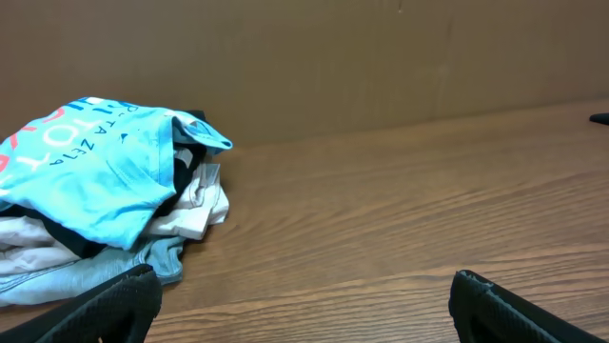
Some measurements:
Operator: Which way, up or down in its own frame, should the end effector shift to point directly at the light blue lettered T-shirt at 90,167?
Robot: In the gripper frame, pointing straight at the light blue lettered T-shirt at 90,167 requires the gripper to move down.
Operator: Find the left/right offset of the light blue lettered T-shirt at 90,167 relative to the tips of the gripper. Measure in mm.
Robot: For the light blue lettered T-shirt at 90,167: 223 mm to the left.
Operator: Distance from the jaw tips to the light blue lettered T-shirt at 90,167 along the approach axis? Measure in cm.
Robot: 21.7 cm or so.
